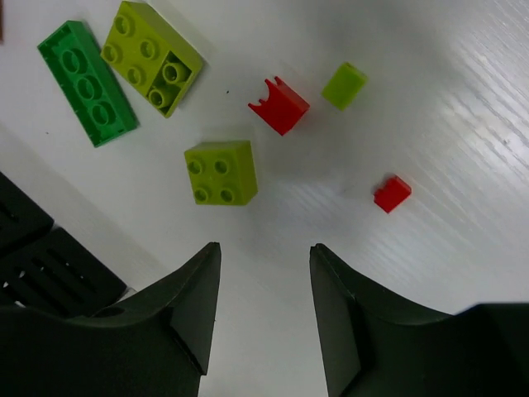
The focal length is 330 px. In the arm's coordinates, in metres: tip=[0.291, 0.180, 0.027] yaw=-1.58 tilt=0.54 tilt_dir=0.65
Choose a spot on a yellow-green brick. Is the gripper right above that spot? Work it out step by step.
Yellow-green brick: pixel (221, 169)
Where the gripper would land: (292, 208)
Error right in the image ≈ -0.033 m
Error up in the image ≈ 0.026 m
Image right, in the arm's axes = (cos(yaw), sin(yaw)) = (cos(-1.58), sin(-1.58)) = (-0.009, -1.000)
Image up, in the arm's axes = (-sin(yaw), cos(yaw)) = (1.000, -0.009)
Move = error right × image right + error up × image up = -0.033 × (-0.009, -1.000) + 0.026 × (1.000, -0.009) = (0.026, 0.033) m
New position = tip + move = (0.291, 0.180) + (0.026, 0.033) = (0.317, 0.213) m
Length of the move = √(0.026² + 0.033²) = 0.042 m
Lined up (within 0.02 m)? 0.042 ≥ 0.02, so no
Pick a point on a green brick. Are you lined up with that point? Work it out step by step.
Green brick: pixel (144, 49)
Where the gripper would land: (292, 208)
Error right in the image ≈ -0.071 m
Error up in the image ≈ 0.083 m
Image right, in the arm's axes = (cos(yaw), sin(yaw)) = (cos(-1.58), sin(-1.58)) = (-0.009, -1.000)
Image up, in the arm's axes = (-sin(yaw), cos(yaw)) = (1.000, -0.009)
Move = error right × image right + error up × image up = -0.071 × (-0.009, -1.000) + 0.083 × (1.000, -0.009) = (0.084, 0.070) m
New position = tip + move = (0.291, 0.180) + (0.084, 0.070) = (0.375, 0.250) m
Length of the move = √(0.084² + 0.070²) = 0.109 m
Lined up (within 0.02 m)? 0.109 ≥ 0.02, so no
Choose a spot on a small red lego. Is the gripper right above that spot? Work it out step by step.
Small red lego: pixel (282, 111)
Where the gripper would land: (292, 208)
Error right in the image ≈ -0.003 m
Error up in the image ≈ 0.057 m
Image right, in the arm's axes = (cos(yaw), sin(yaw)) = (cos(-1.58), sin(-1.58)) = (-0.009, -1.000)
Image up, in the arm's axes = (-sin(yaw), cos(yaw)) = (1.000, -0.009)
Move = error right × image right + error up × image up = -0.003 × (-0.009, -1.000) + 0.057 × (1.000, -0.009) = (0.057, 0.002) m
New position = tip + move = (0.291, 0.180) + (0.057, 0.002) = (0.348, 0.182) m
Length of the move = √(0.057² + 0.002²) = 0.057 m
Lined up (within 0.02 m)? 0.057 ≥ 0.02, so no
